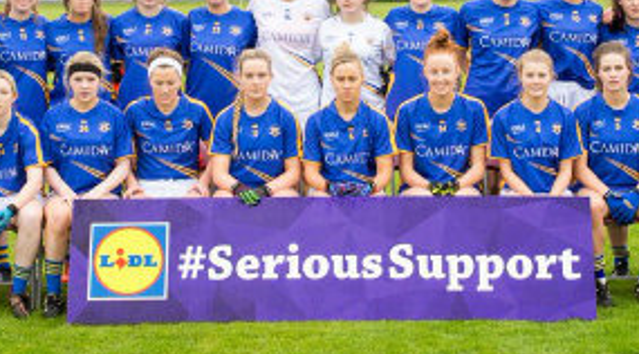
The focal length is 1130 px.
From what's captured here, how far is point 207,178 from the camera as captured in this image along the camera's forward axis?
6112 millimetres

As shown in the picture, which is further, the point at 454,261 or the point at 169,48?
the point at 169,48

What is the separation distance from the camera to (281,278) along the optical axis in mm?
5626

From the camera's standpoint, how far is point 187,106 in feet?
20.3

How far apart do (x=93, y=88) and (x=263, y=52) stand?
92 cm

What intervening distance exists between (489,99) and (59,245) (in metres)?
2.55

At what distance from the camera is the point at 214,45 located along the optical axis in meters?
6.69

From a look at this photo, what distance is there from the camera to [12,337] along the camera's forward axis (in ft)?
17.9

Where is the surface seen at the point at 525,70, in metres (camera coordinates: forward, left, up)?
(5.83, -1.07, 0.55)

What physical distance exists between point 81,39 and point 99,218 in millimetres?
1417

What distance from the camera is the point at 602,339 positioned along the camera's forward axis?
523cm

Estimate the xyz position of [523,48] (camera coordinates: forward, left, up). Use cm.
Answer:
(650, -118, 75)

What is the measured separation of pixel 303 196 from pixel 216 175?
0.49m

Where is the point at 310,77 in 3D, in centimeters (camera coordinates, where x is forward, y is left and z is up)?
(672, 5, 60)

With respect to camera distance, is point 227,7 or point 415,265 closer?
point 415,265

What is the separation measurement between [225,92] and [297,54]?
0.49 metres

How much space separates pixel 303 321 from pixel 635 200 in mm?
1802

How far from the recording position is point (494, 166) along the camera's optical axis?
20.6ft

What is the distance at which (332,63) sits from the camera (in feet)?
19.3

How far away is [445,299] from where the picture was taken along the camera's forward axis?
5.57m
